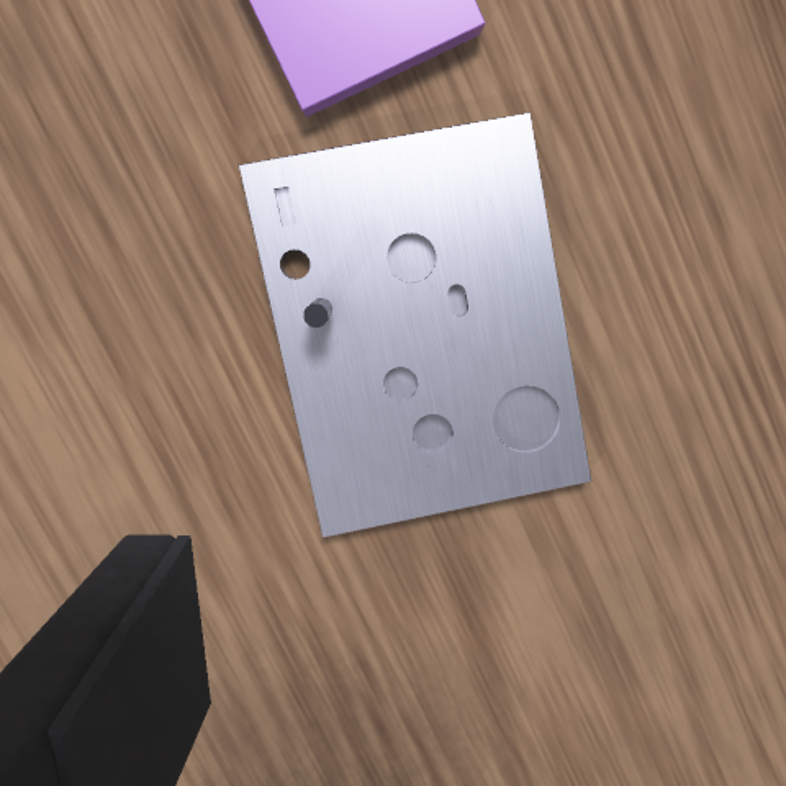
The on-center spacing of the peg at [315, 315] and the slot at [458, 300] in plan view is 2.5 in.
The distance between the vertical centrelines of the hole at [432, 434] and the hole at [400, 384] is 1.2 in.
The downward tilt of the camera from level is 81°.
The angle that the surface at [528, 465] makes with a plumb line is 90°.
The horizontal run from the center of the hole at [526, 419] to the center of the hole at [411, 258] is 3.8 in.
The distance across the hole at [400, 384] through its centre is 0.7 in.
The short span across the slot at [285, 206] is 0.3 in.
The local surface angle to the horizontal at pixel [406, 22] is 0°.
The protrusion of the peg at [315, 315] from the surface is 1.5 in.
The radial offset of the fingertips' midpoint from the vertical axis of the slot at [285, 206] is 3.3 in.
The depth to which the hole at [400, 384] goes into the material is 0.3 in.
